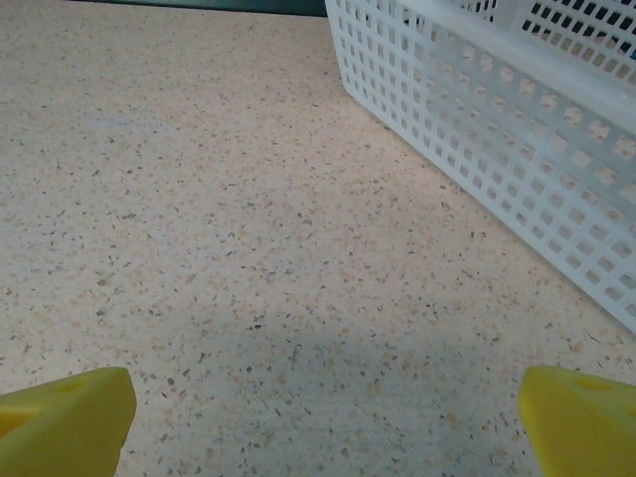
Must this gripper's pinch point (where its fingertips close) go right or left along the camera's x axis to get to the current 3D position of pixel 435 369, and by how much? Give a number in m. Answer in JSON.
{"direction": "right", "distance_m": 0.050}

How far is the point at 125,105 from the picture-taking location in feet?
0.933

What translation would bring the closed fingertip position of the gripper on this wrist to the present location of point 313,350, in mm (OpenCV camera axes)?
(-4, 14, 83)

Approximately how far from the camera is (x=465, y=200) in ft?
0.784

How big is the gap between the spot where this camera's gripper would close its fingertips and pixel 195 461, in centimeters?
8.7

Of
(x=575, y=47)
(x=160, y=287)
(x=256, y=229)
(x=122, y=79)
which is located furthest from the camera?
(x=575, y=47)

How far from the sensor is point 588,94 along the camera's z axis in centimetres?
12.5

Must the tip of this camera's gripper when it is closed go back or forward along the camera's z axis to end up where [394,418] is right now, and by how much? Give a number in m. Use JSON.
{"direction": "forward", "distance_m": 0.066}

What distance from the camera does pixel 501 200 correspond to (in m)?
0.208

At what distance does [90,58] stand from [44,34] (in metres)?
0.067

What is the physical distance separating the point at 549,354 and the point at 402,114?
0.157 m

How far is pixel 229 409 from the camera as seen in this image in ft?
0.519

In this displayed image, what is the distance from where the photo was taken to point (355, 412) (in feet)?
0.524

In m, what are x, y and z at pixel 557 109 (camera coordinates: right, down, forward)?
(0.088, -0.049, 0.142)

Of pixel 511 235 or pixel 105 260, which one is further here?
pixel 511 235

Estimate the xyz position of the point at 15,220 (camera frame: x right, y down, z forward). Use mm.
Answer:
(-169, -12, 214)

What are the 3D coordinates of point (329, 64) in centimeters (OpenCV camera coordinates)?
(0.9, -15.4, 33.4)

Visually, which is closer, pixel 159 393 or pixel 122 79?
pixel 159 393

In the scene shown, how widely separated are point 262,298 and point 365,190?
96 mm

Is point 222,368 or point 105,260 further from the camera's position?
point 105,260

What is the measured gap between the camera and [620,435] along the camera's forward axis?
63 millimetres

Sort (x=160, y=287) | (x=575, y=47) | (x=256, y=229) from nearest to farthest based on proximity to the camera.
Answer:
(x=160, y=287) < (x=256, y=229) < (x=575, y=47)

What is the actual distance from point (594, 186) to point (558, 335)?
0.247 feet

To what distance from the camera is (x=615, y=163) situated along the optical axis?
0.137 meters

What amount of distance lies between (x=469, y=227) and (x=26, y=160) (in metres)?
0.277

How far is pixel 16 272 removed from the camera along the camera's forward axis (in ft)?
0.634

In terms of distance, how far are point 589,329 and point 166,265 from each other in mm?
213
